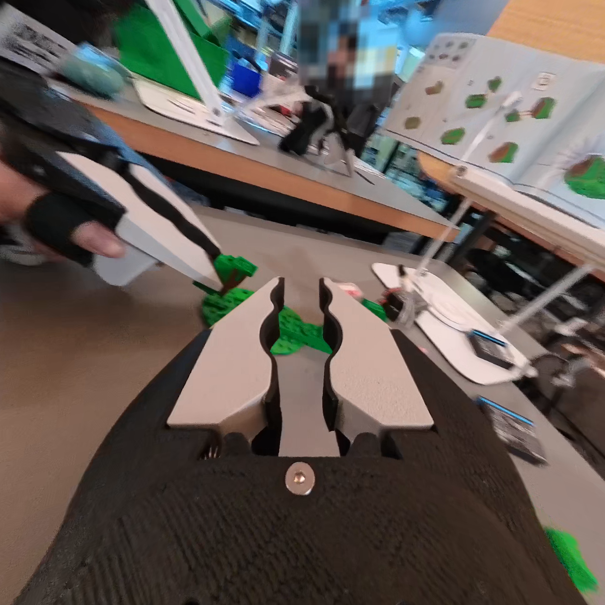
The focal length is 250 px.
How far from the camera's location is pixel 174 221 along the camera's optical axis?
0.177m

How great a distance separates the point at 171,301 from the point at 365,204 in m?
0.355

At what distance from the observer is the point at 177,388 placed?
7.3 centimetres

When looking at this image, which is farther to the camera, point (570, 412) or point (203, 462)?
point (570, 412)

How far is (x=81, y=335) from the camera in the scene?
0.166 m

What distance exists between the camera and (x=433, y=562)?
40 millimetres

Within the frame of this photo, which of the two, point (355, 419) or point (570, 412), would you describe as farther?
point (570, 412)

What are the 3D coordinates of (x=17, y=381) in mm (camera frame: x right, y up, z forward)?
(-153, -42, 136)

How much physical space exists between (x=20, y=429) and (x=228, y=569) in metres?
0.151

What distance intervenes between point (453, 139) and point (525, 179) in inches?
3.73

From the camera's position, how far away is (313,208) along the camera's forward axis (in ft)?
1.427

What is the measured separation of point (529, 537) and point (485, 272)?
2.251 m

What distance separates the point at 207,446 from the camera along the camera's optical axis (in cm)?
6.0

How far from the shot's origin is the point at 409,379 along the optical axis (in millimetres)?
75

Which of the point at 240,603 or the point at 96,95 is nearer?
the point at 240,603

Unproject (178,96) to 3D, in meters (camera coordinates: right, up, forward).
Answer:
(-0.243, 0.403, 0.497)

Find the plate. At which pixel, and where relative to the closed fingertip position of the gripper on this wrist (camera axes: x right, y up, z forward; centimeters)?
[291,337], offset (-0.9, -4.5, 7.3)

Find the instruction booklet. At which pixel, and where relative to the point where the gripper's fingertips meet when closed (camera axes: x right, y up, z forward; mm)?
(491, 108), offset (218, 210, 139)

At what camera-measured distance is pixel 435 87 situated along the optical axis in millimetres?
322
